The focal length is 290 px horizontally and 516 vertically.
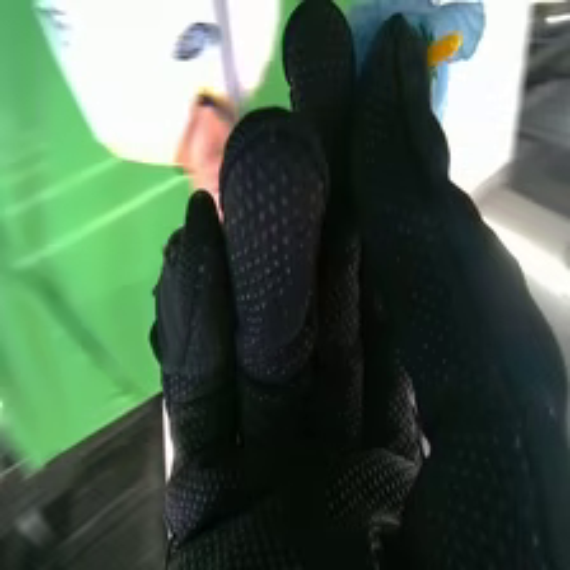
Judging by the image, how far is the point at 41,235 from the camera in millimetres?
1186

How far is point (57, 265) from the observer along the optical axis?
4.083ft

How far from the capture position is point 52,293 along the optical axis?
1.265 m

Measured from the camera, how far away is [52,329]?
129.7 centimetres

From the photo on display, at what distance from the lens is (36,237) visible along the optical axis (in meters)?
1.182

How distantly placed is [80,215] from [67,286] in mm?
206

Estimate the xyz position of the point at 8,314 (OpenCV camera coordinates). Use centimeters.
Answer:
(-118.0, 7.5, 120.8)

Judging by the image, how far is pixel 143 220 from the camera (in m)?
1.338

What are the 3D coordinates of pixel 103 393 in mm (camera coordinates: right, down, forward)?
(-952, 320, 1470)

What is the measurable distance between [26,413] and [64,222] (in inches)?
22.72

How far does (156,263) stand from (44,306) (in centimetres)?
47.1

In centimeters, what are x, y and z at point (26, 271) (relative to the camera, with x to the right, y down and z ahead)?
(-109.6, -2.8, 119.6)

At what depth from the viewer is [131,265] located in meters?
1.370

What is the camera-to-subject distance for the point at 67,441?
145.7cm

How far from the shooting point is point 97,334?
1389mm
